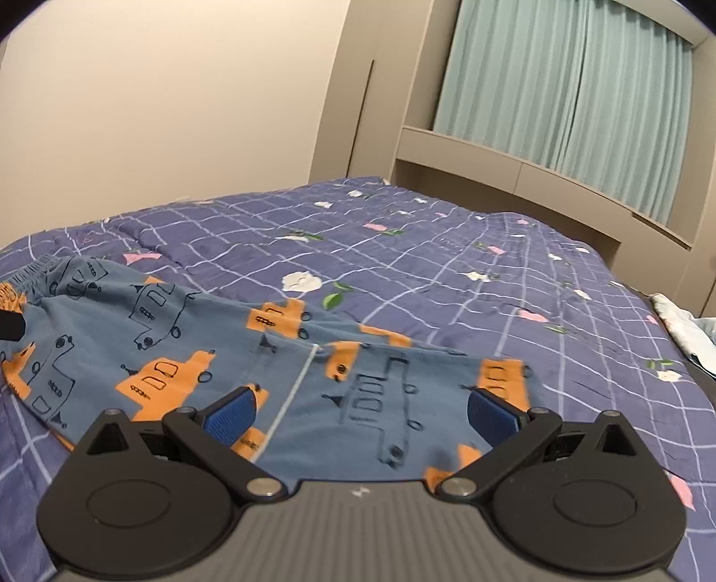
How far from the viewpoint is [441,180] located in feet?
6.005

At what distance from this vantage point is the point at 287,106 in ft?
5.118

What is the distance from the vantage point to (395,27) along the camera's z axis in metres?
1.417

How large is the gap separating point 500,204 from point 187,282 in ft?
5.890

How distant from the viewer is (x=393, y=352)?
23.7cm

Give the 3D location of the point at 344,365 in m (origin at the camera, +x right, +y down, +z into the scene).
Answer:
(-0.012, 0.037, 0.223)

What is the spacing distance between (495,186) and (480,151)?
0.694 ft

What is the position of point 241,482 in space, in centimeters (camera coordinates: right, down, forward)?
(-2.4, 3.4, 5.6)

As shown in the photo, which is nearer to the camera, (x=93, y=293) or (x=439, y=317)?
(x=93, y=293)

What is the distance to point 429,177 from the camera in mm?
1856

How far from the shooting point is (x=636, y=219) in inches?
49.95

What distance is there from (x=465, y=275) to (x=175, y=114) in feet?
4.305

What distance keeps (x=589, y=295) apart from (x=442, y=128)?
6.109 ft

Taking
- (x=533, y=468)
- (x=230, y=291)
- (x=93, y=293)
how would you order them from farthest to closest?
(x=230, y=291) → (x=93, y=293) → (x=533, y=468)

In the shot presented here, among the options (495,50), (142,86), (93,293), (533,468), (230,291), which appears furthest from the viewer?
(495,50)

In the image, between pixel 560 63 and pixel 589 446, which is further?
pixel 560 63

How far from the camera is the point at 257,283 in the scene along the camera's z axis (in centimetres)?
32.9

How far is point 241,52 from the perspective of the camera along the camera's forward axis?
1.116 meters

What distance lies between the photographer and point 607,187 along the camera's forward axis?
160.3 centimetres

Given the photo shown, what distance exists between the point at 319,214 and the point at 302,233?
0.130 meters

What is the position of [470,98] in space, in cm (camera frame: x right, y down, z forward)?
(72.7, -143.2, 182.0)

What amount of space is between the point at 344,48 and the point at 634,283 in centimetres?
220.6
